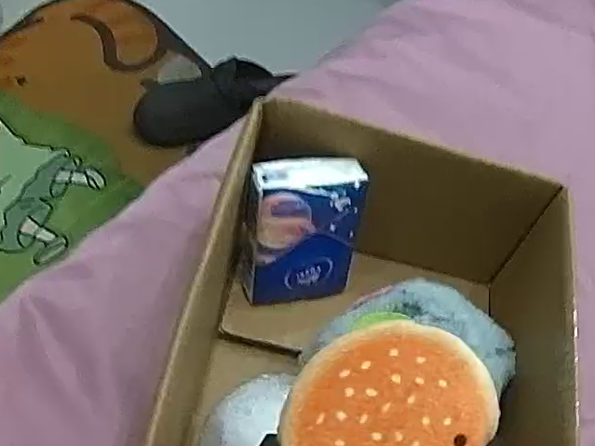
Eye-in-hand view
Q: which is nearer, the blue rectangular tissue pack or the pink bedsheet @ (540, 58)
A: The blue rectangular tissue pack.
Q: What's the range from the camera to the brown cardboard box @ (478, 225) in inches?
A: Approx. 13.7 inches.
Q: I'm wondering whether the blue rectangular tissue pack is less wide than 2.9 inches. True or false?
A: True.
